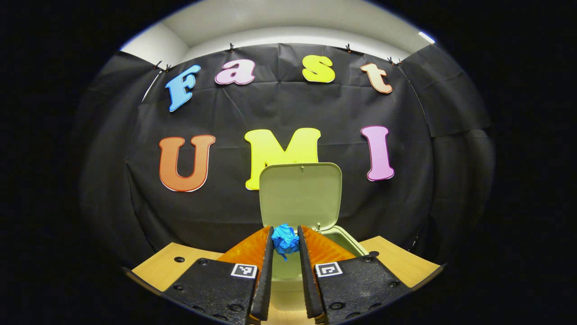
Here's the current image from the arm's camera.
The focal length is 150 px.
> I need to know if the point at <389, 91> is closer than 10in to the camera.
no
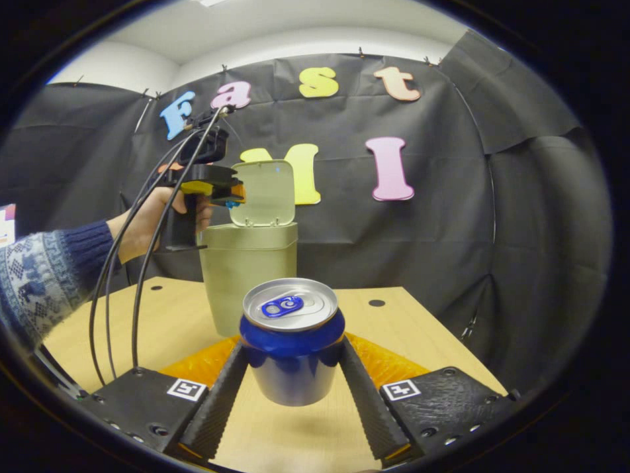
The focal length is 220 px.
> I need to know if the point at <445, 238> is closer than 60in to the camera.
yes
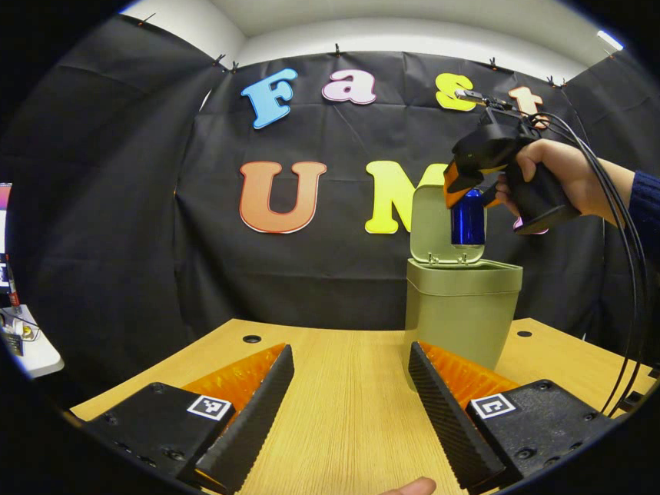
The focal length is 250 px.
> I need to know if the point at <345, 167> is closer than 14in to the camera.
no
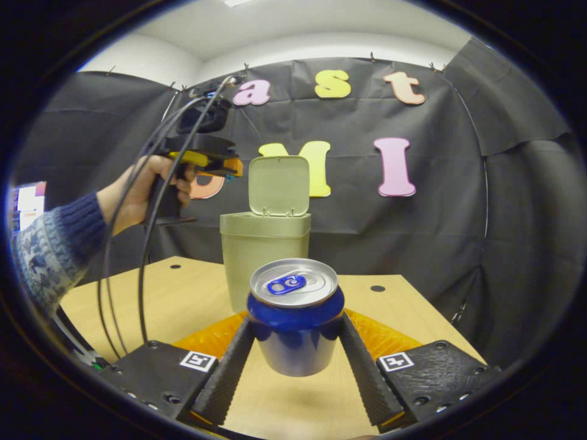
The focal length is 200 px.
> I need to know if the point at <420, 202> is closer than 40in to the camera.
yes
